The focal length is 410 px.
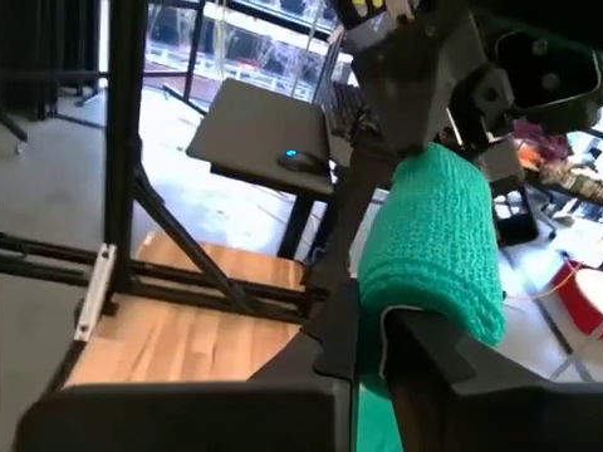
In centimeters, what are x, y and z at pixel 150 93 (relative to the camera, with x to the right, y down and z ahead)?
(-119.5, -105.4, 330.8)

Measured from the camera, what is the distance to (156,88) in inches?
129.48

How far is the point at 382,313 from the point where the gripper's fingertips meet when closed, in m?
0.017

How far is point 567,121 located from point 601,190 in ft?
8.029

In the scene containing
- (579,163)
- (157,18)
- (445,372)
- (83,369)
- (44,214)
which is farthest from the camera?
(157,18)

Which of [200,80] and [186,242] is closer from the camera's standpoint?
[186,242]

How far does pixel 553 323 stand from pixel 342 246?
7.562ft

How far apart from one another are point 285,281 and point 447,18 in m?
0.739

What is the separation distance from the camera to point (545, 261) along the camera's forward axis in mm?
2954

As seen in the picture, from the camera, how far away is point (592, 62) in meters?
0.185

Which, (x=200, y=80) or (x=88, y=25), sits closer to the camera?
(x=88, y=25)

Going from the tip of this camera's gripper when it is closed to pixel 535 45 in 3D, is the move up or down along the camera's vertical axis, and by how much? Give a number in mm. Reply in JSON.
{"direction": "up", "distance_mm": 107}

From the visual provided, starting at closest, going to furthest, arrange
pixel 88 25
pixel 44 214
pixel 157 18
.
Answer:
pixel 44 214 → pixel 88 25 → pixel 157 18

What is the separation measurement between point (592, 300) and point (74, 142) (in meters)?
2.688

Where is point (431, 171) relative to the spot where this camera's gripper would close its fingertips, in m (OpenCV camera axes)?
(0.024, -0.037, 0.022)

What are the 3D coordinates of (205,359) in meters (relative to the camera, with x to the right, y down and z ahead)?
(-0.157, 0.221, 0.679)

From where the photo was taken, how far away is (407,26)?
168mm

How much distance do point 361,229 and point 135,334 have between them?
41.1cm

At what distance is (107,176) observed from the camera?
1.974 ft

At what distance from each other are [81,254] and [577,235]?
388.2 centimetres

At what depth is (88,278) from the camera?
702mm

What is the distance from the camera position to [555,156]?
210.5cm

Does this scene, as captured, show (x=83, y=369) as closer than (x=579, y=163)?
Yes

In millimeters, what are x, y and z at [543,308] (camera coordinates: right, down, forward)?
(1547, 527, 2450)

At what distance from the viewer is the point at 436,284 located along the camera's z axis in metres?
0.086

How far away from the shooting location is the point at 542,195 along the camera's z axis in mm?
3355

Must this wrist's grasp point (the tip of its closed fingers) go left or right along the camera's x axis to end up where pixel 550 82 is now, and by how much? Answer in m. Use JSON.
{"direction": "right", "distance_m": 0.107}
